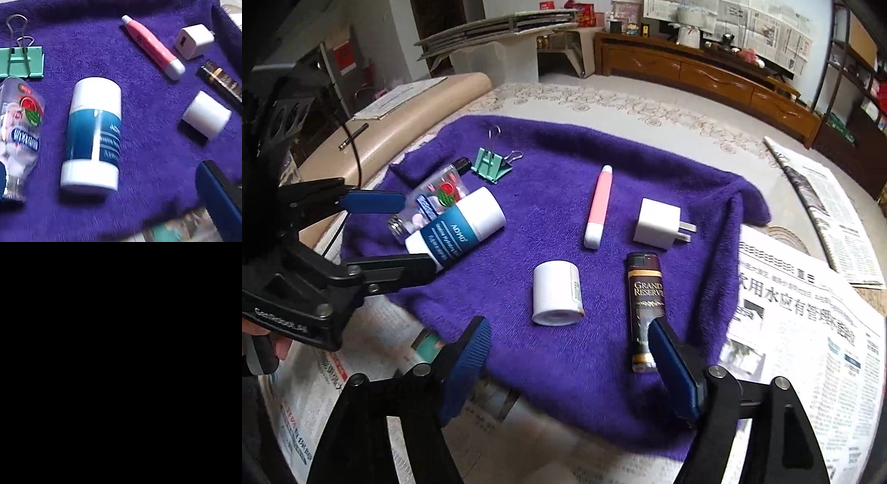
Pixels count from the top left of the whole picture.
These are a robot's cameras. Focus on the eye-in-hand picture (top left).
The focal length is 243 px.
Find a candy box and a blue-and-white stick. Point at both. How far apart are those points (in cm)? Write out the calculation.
Candy box: pixel (18, 120), depth ≈ 14.3 cm
Blue-and-white stick: pixel (92, 134), depth ≈ 14.2 cm
Offset across the image ≈ 4.6 cm
Depth offset = 14.3 - 14.2 = 0.1 cm
Total distance = sqrt(offset across the image^2 + depth offset^2) = sqrt(4.6^2 + 0.1^2) = 4.6 cm
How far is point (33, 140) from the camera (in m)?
0.147
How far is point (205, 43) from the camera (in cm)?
22.1
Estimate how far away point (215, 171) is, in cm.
9.6
